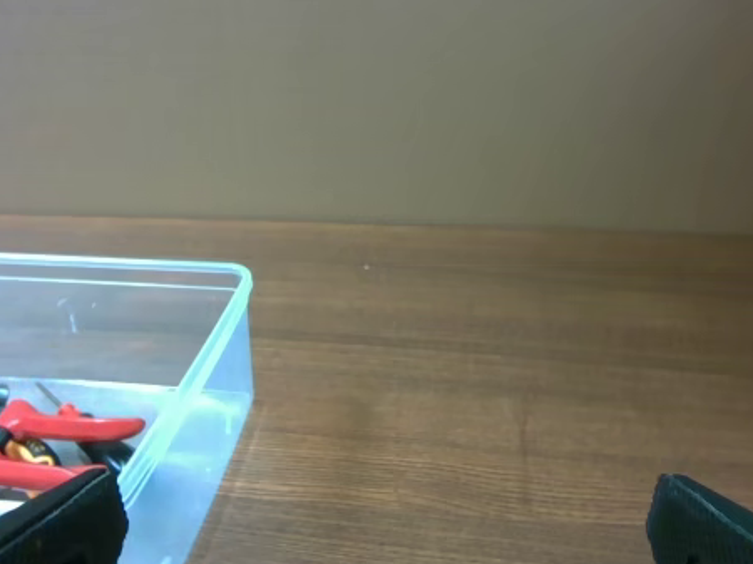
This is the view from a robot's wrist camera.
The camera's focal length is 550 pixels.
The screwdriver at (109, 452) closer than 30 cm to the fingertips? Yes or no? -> yes
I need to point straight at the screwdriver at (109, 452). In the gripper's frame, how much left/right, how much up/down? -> left 15.5 cm, down 12.9 cm
